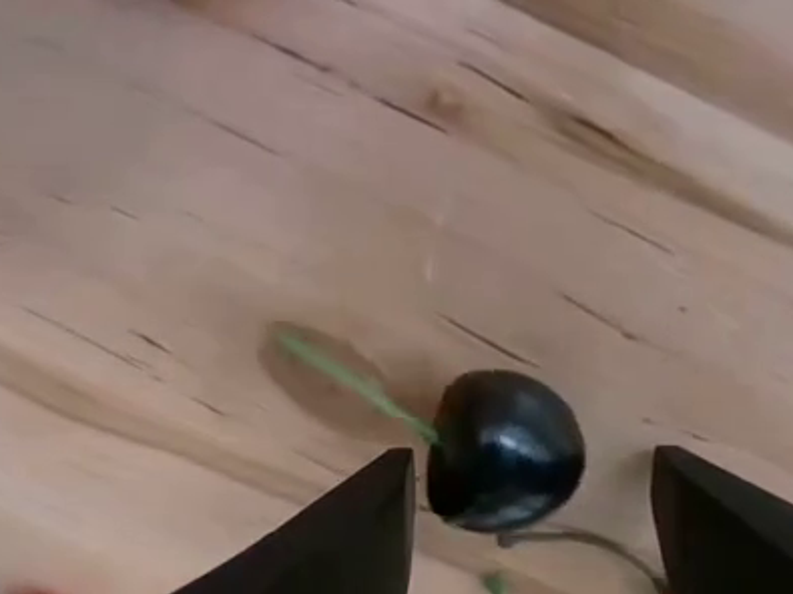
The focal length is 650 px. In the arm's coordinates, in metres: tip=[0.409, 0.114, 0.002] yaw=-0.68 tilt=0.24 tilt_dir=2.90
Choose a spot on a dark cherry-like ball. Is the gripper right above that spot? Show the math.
Dark cherry-like ball: at (504, 450)
Where the gripper would land: (543, 472)
Gap right in the image ≈ -0.005 m
Gap up in the image ≈ 0.010 m
Image right, in the arm's axes = (cos(yaw), sin(yaw)) = (cos(-0.68), sin(-0.68)) = (0.778, -0.629)
Image up, in the arm's axes = (-sin(yaw), cos(yaw)) = (0.629, 0.778)
Move = gap right × image right + gap up × image up = -0.005 × (0.778, -0.629) + 0.010 × (0.629, 0.778) = (0.002, 0.011) m
Target = tip + move = (0.409, 0.114) + (0.002, 0.011) = (0.411, 0.125) m
Length of the move = √(0.002² + 0.011²) = 0.011 m
Lined up (within 0.02 m)? 0.011 < 0.02, so yes
